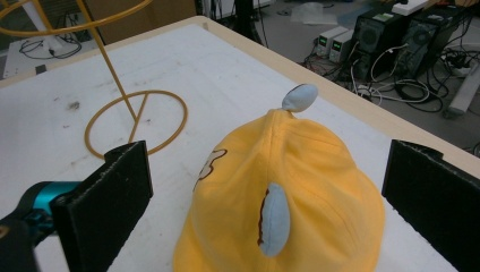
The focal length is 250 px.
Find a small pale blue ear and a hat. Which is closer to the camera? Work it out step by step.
Small pale blue ear: pixel (300, 98), depth ≈ 20.4 cm
Hat: pixel (285, 214), depth ≈ 14.4 cm
Compare the depths: 14.4 < 20.4
Answer: hat
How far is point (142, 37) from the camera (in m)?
0.640
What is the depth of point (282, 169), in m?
0.165
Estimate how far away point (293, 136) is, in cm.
18.8
